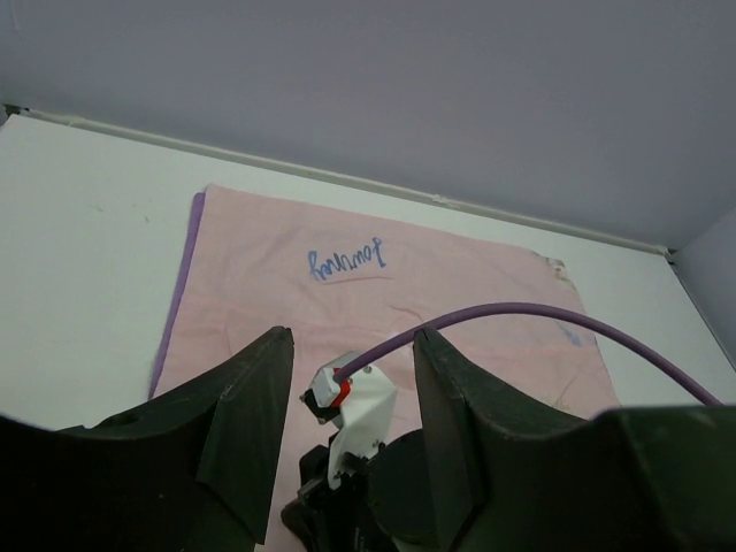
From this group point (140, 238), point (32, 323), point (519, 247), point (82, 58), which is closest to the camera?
point (32, 323)

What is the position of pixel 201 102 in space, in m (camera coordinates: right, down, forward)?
(-0.229, -0.243, 0.605)

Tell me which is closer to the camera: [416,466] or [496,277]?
[416,466]

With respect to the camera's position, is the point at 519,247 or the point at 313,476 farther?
the point at 519,247

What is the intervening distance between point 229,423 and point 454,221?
2.196ft

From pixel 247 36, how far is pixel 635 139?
1.943 feet

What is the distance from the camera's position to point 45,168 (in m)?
0.518

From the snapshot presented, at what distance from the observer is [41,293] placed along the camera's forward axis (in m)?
0.426

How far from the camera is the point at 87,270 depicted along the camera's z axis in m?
0.457

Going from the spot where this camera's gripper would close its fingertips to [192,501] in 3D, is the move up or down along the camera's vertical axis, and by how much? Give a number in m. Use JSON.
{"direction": "down", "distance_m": 0.017}

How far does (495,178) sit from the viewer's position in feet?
2.448

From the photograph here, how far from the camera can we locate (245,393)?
9.3 centimetres

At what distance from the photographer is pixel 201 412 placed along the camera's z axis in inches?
2.97

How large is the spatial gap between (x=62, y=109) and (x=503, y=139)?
62.1 cm

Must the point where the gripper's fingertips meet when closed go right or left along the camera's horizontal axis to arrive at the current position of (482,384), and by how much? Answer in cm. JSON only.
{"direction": "right", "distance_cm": 2.9}

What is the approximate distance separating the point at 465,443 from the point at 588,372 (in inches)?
24.10

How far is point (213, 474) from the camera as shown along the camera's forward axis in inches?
2.95

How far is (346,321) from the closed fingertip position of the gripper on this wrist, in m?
0.375

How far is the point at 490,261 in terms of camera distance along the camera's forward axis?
684mm

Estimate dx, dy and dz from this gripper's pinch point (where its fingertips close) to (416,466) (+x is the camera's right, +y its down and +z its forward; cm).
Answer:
(2.8, 7.3, 6.9)

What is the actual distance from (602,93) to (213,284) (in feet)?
1.925

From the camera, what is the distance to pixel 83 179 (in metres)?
0.527

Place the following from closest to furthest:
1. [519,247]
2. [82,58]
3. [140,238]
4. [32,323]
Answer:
1. [32,323]
2. [140,238]
3. [82,58]
4. [519,247]

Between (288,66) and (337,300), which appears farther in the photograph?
(288,66)

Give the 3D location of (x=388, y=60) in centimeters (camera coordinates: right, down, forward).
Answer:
(2.2, -28.6, 57.7)

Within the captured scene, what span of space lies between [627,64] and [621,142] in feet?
0.441

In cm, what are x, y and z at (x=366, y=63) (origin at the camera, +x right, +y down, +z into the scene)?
(-0.6, -28.2, 57.8)
